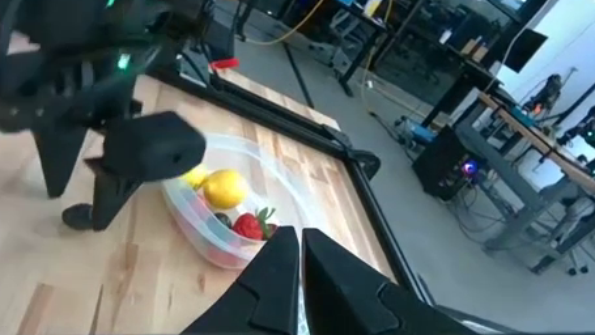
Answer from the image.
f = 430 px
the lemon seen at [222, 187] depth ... 45 cm.
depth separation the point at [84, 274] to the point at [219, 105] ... 36 cm.
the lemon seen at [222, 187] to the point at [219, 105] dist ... 26 cm.
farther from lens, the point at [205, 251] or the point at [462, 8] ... The point at [462, 8].
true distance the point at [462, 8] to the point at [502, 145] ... 180 cm.
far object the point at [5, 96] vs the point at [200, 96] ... The point at [200, 96].
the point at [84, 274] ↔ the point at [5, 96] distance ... 15 cm.
